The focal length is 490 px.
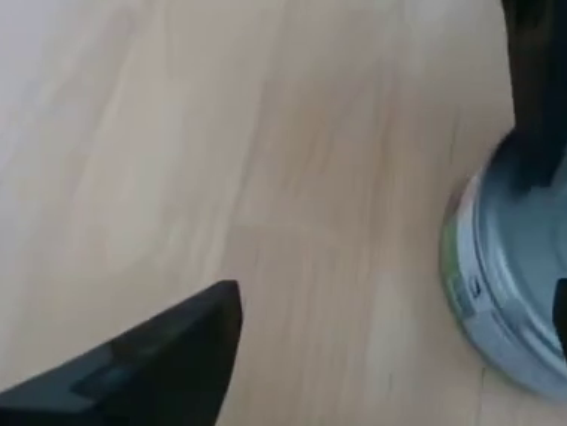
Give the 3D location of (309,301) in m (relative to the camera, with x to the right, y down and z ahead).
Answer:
(0.008, 0.026, 0.145)

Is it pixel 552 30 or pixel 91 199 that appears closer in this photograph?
pixel 552 30

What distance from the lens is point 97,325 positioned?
0.141m

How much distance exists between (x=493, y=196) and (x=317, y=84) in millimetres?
75

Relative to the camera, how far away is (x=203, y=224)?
152 millimetres

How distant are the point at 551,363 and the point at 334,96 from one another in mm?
108

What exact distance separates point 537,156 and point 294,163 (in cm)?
7.4

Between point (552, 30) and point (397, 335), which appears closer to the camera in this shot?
point (552, 30)

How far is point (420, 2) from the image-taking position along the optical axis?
0.185 meters

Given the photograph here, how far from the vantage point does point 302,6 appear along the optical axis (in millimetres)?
181

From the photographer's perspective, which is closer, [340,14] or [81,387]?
[81,387]

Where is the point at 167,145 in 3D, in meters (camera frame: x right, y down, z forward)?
(-0.036, -0.021, 0.160)

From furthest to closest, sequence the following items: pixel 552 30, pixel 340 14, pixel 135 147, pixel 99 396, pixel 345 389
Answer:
1. pixel 340 14
2. pixel 135 147
3. pixel 345 389
4. pixel 552 30
5. pixel 99 396

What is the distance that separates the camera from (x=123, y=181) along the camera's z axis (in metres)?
0.155

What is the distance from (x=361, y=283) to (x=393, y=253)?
1.4 cm

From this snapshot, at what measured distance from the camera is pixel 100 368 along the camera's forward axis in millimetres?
72

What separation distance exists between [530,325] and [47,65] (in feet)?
0.540

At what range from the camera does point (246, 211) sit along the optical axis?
0.504 feet

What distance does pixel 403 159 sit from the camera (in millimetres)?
162

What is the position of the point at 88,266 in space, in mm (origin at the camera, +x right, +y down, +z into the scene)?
(-55, 15, 146)

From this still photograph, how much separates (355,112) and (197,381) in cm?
11.0

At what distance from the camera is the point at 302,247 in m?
0.150

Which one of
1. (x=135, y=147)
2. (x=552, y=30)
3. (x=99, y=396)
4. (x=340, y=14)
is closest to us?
(x=99, y=396)
